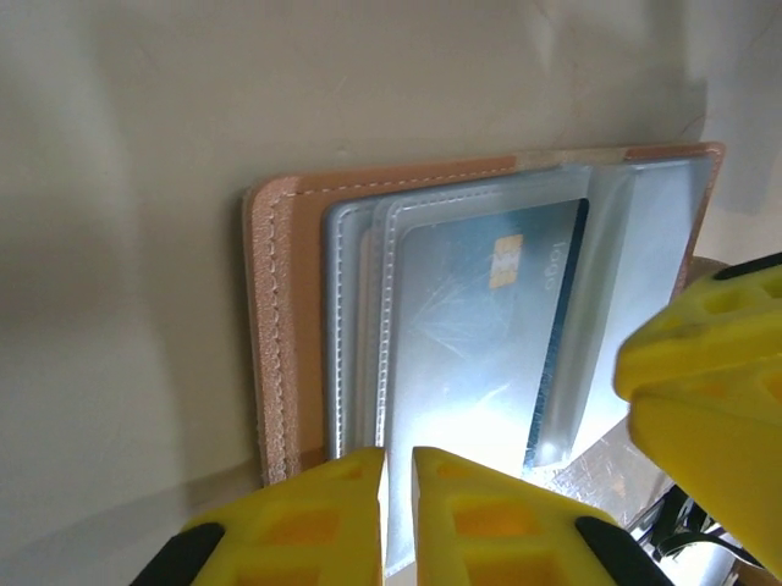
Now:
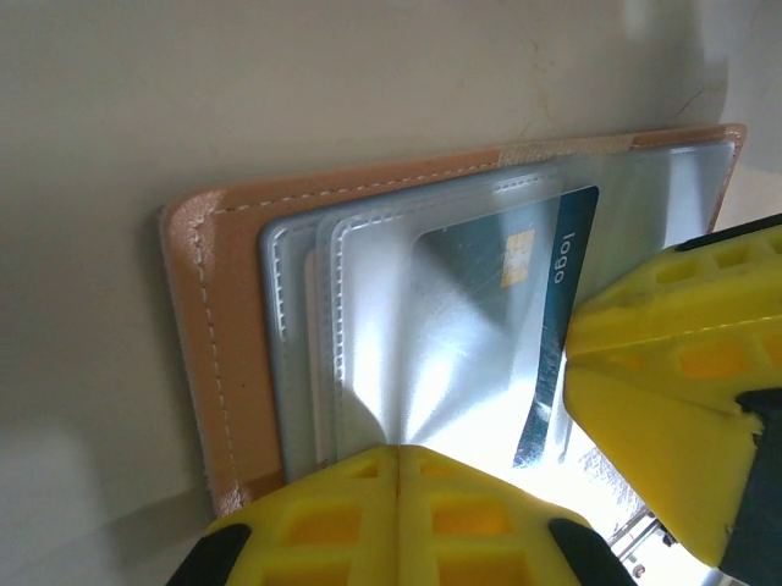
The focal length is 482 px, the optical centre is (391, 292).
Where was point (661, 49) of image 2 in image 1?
[664, 81]
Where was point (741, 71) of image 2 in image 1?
[724, 107]
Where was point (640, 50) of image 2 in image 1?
[648, 81]
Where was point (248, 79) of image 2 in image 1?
[375, 71]
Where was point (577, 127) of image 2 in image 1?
[598, 138]
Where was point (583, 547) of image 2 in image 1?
on the gripper
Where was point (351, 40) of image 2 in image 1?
[446, 49]
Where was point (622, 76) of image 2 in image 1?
[634, 100]
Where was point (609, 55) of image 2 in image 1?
[625, 82]
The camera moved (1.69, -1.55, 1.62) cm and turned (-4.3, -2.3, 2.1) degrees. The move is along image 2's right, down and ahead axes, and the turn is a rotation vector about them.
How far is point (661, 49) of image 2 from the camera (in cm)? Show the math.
Match in image 1: (664, 81)
Lens distortion: small
With the camera's turn undone = (664, 81) rotated by (4.3, 2.3, -2.1) degrees = (692, 19)
Disparity in x = 692 − 661 = 31 px
Pixels from centre = 692 − 391 = 301 px
Depth = (focal length × move right − pixels from centre × move ahead) ÷ disparity = (482 × 1.69 − 301 × 1.62) ÷ 31 = (814.58 − 487.62) ÷ 31 = 326.96 ÷ 31 = 10.5 cm
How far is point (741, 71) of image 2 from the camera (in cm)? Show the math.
Match in image 1: (724, 107)
Lens distortion: small
With the camera's turn undone = (724, 107) rotated by (4.3, 2.3, -2.1) degrees = (757, 44)
Disparity in y = 44 − 71 = -27 px
Pixels from centre = 44 − 292 = -248 px
Depth = (focal length × move down − pixels from centre × move ahead) ÷ disparity = (482 × (-1.55) − (-248) × 1.62) ÷ (-27) = (-747.1 − (-401.76)) ÷ (-27) = -345.34 ÷ (-27) = 12.8 cm
